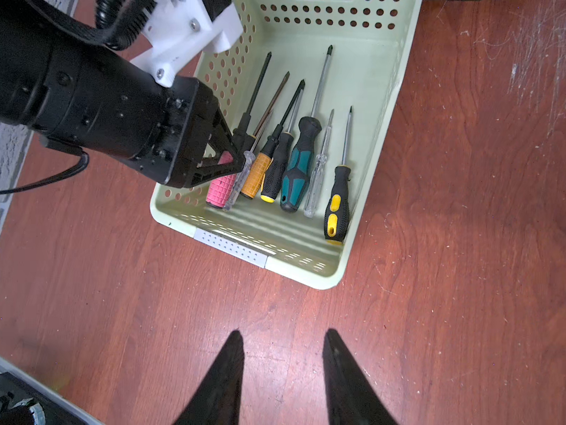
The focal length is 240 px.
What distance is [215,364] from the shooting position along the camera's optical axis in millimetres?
75

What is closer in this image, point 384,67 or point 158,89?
point 158,89

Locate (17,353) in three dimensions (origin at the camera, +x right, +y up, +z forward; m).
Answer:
(-0.423, -0.211, 0.390)

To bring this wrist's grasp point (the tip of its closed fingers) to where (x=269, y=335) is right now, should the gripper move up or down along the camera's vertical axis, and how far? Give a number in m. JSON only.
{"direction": "down", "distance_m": 0.086}

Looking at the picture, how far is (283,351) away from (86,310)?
12.14 inches

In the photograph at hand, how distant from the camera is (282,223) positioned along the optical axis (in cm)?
29.5

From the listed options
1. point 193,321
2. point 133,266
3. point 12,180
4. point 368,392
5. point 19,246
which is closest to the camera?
point 368,392

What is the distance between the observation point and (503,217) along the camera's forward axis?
235 millimetres

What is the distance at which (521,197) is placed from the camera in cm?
23.3

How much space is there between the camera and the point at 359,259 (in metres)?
0.27

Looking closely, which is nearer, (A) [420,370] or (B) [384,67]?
(A) [420,370]

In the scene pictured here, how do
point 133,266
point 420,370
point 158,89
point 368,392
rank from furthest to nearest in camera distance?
point 133,266 → point 420,370 → point 158,89 → point 368,392

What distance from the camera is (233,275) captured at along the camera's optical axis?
30.6 cm

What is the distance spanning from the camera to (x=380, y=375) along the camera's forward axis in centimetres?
24.7

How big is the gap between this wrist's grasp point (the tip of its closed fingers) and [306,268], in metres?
0.11

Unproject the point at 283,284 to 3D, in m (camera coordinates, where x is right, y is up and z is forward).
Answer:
(0.001, -0.080, 0.286)

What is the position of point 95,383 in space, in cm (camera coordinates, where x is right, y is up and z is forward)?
(-26.2, -22.4, 34.3)

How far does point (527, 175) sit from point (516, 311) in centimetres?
12.4

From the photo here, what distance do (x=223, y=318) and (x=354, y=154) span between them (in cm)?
24.8

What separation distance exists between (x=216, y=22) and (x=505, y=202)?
0.30 metres

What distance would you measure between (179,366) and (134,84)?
1.010 ft

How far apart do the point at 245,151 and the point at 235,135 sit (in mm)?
30

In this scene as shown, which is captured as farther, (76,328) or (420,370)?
(76,328)

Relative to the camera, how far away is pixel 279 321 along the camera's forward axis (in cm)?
28.2

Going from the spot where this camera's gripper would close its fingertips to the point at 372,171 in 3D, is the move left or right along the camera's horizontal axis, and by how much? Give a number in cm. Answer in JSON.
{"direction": "right", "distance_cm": 7.4}

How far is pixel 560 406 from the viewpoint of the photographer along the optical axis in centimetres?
20.7

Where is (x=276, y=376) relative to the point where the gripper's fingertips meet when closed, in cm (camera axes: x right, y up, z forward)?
(-0.8, -12.5, 18.0)
